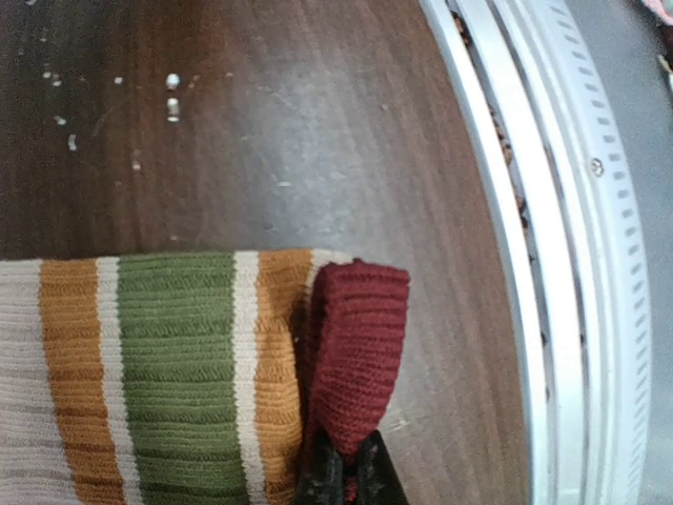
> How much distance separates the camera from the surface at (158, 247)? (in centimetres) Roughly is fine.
9 centimetres
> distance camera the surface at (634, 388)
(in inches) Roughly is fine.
6 inches
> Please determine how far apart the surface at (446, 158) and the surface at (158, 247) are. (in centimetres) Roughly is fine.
10 centimetres
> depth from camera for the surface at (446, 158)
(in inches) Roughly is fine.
5 inches
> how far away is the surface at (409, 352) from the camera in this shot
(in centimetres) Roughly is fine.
11 centimetres
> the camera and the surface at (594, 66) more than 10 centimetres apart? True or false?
True
